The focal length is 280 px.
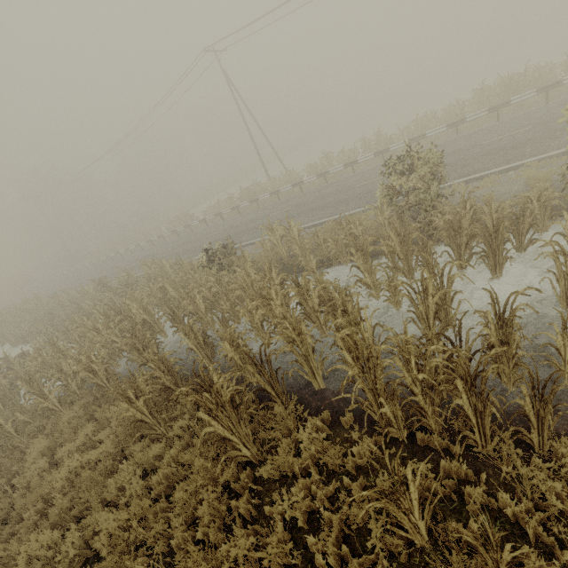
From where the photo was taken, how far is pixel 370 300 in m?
7.92

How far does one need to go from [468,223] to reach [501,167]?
16.5ft

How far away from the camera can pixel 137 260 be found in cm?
2594

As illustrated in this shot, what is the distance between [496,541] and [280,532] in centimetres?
255

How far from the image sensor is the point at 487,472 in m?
3.71

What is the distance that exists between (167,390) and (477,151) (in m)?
15.0

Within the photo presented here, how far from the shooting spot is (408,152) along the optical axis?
27.5 ft

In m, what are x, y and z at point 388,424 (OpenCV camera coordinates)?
(1.63, 2.19, 4.43)

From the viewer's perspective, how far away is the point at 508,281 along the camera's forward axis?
6449mm

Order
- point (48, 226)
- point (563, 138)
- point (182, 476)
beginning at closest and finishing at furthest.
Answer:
1. point (182, 476)
2. point (563, 138)
3. point (48, 226)

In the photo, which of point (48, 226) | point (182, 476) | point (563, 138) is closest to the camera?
point (182, 476)

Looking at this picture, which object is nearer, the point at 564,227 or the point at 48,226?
the point at 564,227

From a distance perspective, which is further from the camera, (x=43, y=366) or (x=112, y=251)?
(x=112, y=251)

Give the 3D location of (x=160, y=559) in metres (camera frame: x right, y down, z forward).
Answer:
(-1.96, 4.37, 4.50)

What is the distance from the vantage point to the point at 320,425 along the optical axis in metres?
4.93

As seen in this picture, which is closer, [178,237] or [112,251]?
[178,237]

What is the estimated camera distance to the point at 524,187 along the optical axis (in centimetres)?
877

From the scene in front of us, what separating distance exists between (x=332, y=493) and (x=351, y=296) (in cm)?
344

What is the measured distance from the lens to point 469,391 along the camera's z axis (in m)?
3.41

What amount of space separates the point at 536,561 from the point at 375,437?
6.57 feet
